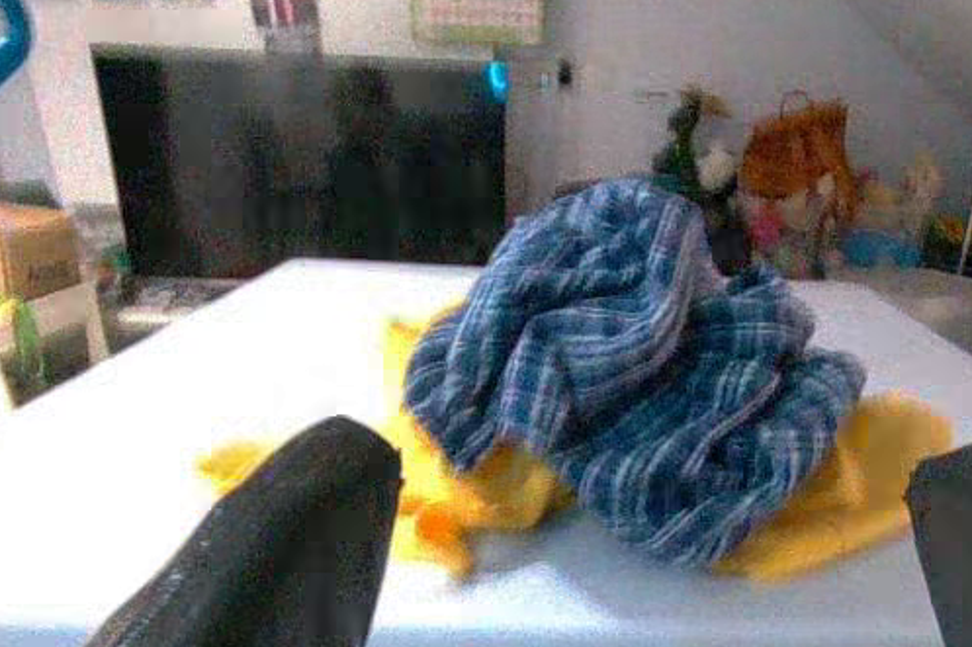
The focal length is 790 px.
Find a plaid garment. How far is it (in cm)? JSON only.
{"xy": [667, 384], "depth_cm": 33.7}
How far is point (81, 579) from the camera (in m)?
0.359
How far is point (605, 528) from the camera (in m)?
0.406
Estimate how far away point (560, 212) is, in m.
0.393
